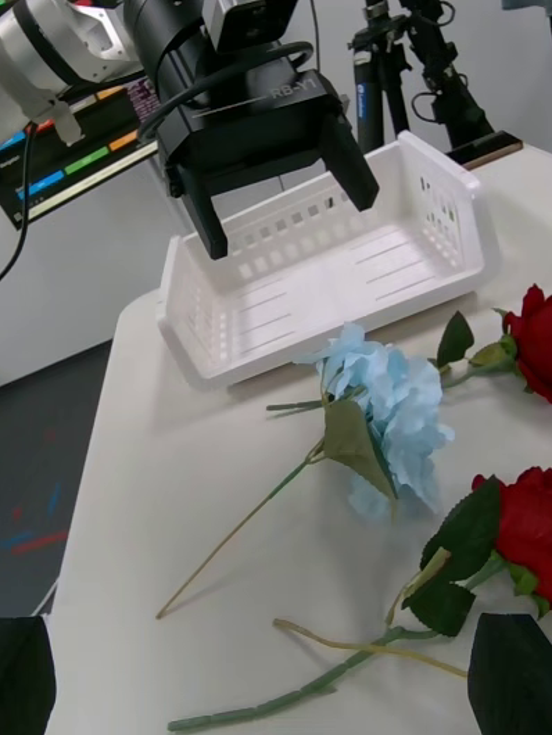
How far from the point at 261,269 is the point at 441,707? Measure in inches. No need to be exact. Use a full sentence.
In the real scene, the point at 441,707 and the point at 261,269 are separated by 24 inches, point to point.
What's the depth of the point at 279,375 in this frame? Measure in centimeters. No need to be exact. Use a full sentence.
In this image, the depth of the point at 279,375 is roughly 63 centimeters.
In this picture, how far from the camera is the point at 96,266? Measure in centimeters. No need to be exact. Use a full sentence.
Looking through the camera, the point at 96,266 is about 251 centimeters away.
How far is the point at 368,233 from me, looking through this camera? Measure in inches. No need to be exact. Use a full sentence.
Looking through the camera, the point at 368,233 is about 31 inches away.
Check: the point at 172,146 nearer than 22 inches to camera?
Yes
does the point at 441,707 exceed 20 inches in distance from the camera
No
